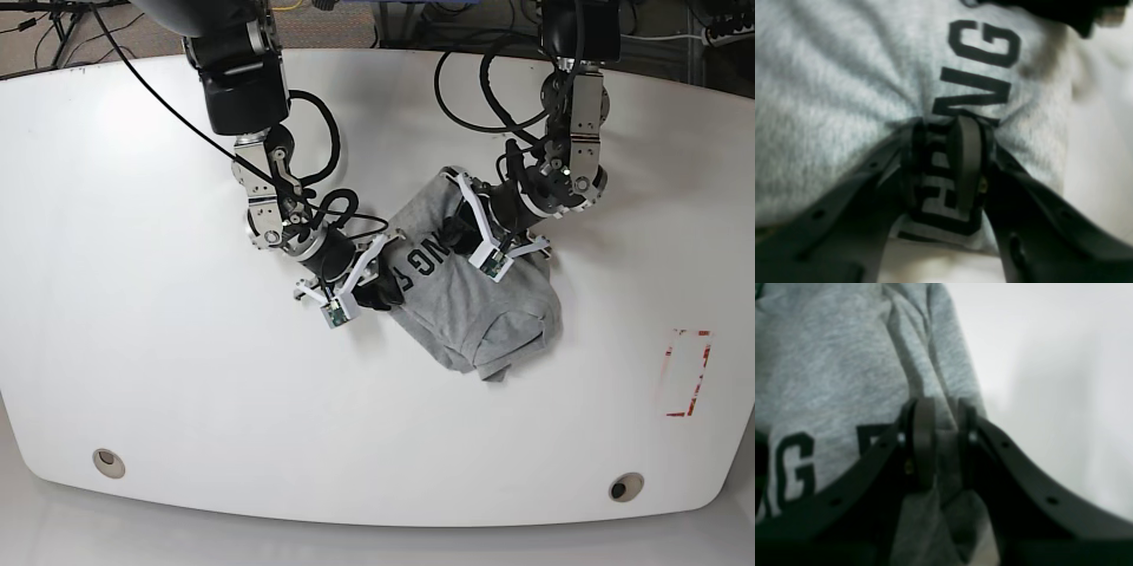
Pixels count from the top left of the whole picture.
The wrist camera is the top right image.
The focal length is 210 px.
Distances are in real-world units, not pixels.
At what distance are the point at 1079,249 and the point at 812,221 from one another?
0.067 meters

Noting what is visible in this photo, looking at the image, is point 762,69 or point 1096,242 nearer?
point 1096,242

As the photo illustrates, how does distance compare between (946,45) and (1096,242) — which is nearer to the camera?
(1096,242)

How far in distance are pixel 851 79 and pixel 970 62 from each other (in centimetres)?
6.9

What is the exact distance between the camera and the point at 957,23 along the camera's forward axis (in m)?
0.134

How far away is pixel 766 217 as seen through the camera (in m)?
0.100

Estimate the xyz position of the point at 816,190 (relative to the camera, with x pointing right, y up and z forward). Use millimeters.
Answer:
(-62, -24, 104)

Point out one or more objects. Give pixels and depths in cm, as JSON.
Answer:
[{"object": "printed T-shirt", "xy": [806, 97], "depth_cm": 11.0}]

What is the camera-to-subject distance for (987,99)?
0.127 metres

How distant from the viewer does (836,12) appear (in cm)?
11.9

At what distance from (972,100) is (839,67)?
3.00 inches

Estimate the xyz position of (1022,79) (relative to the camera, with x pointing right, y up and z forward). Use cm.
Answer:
(4.8, 3.8, 13.1)

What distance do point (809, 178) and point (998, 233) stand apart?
91 mm

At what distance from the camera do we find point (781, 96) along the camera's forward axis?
107 mm

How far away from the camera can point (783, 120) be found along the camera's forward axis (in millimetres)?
105

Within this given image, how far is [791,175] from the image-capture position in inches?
4.04

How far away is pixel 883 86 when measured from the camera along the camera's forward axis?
4.79 inches

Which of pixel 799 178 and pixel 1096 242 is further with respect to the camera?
pixel 799 178
